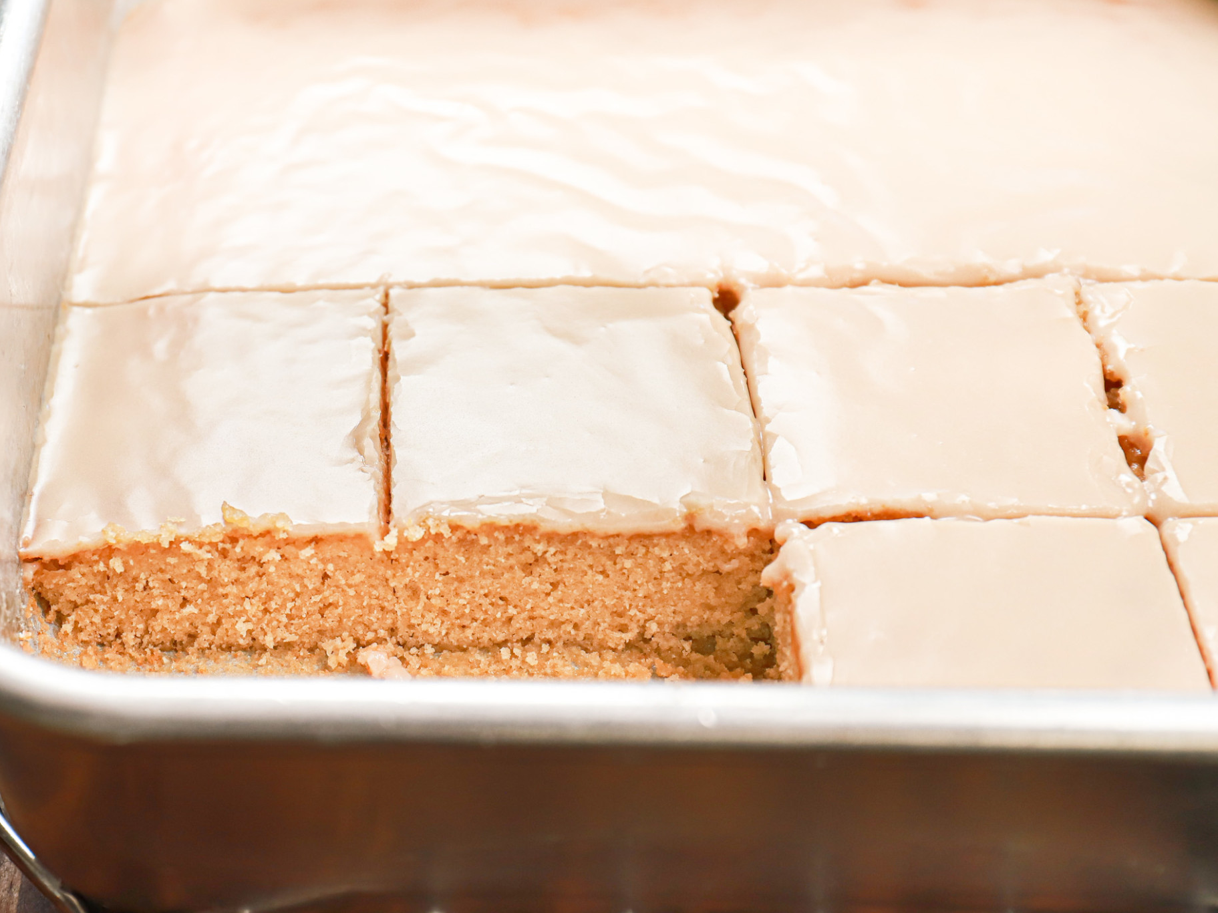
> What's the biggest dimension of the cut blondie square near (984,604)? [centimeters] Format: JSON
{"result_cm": 5.6}
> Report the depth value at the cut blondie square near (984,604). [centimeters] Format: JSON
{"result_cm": 23.2}
